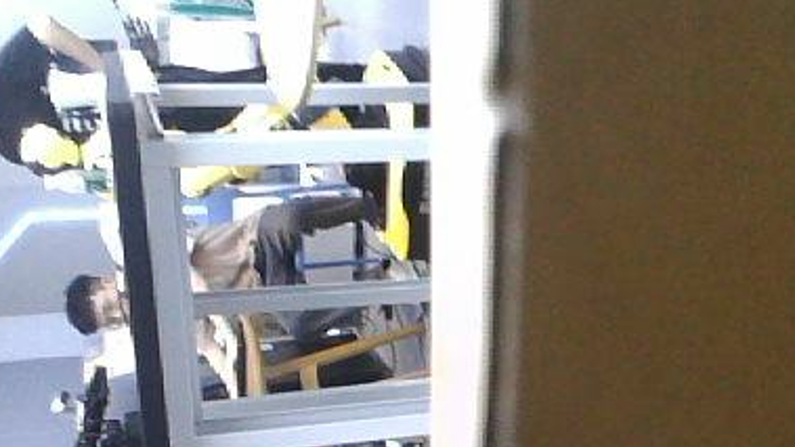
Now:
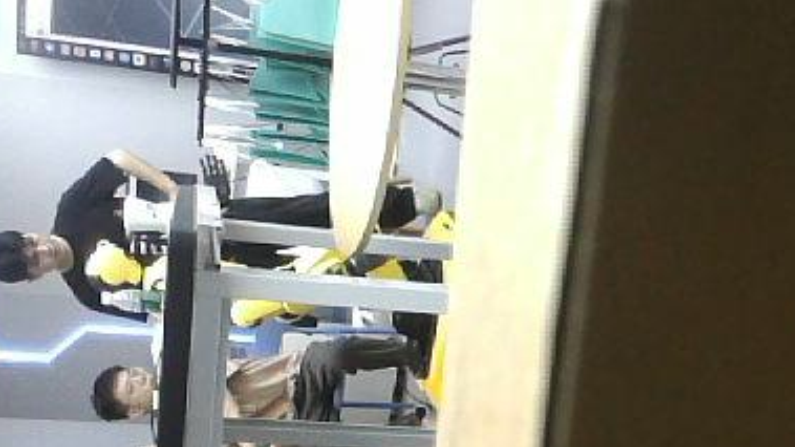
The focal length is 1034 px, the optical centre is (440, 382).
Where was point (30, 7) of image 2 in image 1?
out of view
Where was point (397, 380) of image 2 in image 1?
[356, 235]
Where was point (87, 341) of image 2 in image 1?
[34, 231]
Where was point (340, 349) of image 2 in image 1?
[295, 211]
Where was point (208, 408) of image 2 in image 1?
[176, 286]
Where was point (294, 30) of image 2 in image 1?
out of view
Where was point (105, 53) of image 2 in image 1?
out of view
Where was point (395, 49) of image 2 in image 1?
out of view
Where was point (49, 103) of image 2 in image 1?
out of view
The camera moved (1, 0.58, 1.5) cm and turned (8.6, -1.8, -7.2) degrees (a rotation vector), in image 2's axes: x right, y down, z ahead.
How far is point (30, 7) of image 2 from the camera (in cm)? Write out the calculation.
In image 1: out of view, so can't triangulate
Depth ≈ 502.0 cm
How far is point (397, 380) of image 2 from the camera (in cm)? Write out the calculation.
In image 1: (356, 235)
Lens distortion: small
Without the rotation = (356, 235) rotated by (-8.6, 1.8, 7.2) degrees = (398, 384)
Disparity in y = 384 − 380 = 4 px, too small to triangulate
Depth ≈ 411.8 cm
